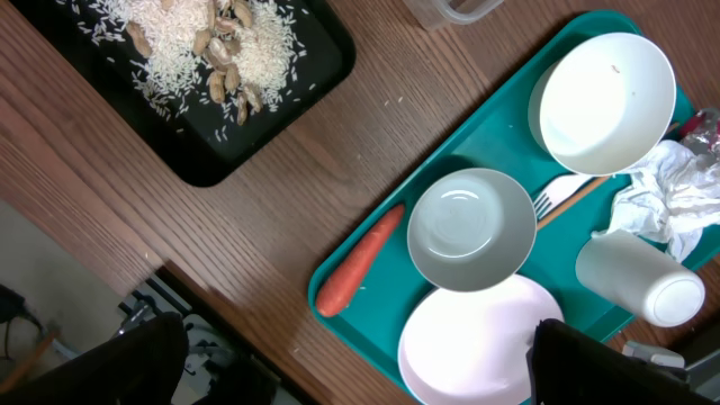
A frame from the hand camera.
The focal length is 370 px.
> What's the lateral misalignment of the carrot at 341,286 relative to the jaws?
Left 19 mm
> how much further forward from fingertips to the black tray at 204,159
257 mm
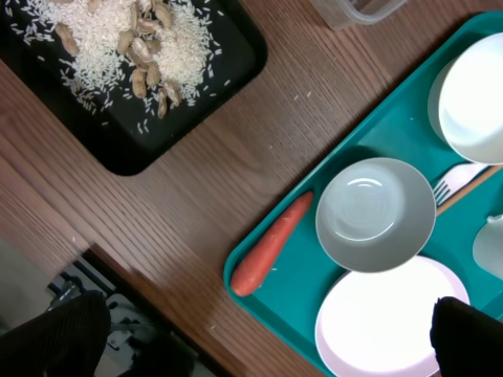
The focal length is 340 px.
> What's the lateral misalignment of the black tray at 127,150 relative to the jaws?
Left 147 mm
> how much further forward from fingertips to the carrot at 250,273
213 mm
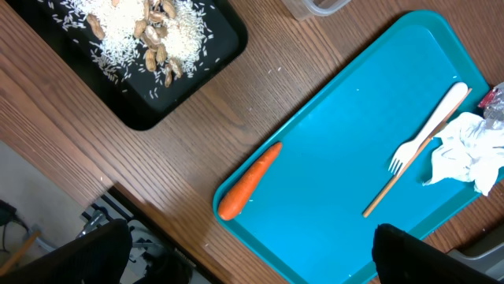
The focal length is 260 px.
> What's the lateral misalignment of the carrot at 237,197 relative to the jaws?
Left 22 mm
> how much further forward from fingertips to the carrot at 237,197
218 mm
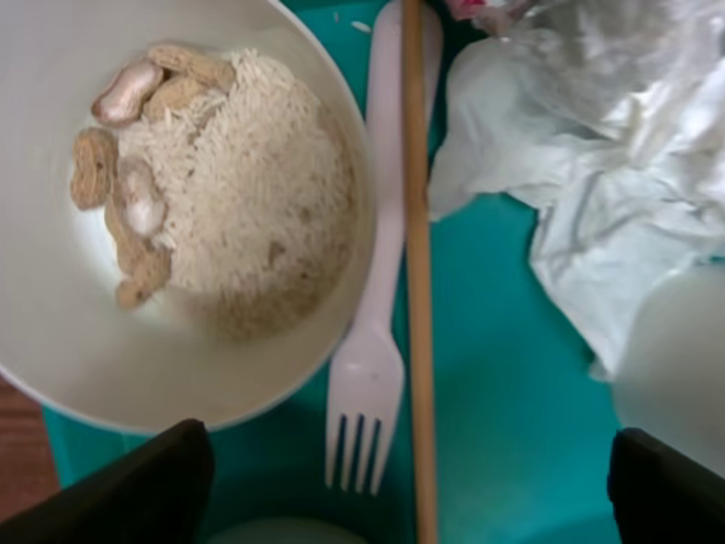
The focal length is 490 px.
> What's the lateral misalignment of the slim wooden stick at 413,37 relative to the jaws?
Right 1 mm
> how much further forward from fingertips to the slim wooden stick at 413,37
92 mm
